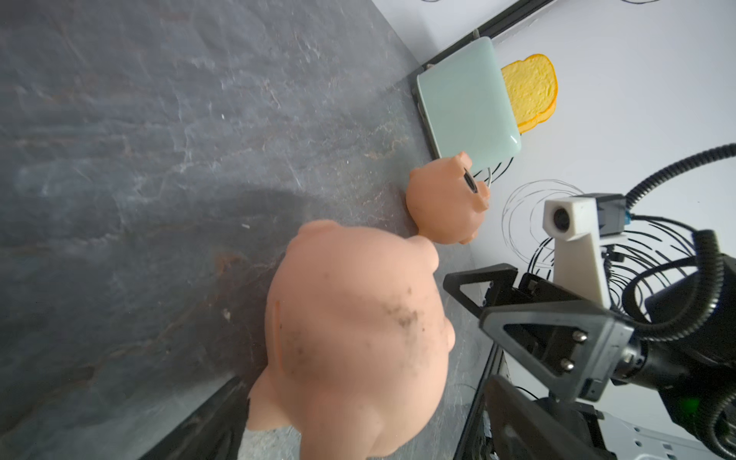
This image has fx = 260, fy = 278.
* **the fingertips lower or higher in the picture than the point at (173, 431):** higher
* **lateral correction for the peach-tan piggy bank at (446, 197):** right
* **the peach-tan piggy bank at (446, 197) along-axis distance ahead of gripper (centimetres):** 25
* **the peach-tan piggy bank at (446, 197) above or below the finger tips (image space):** above
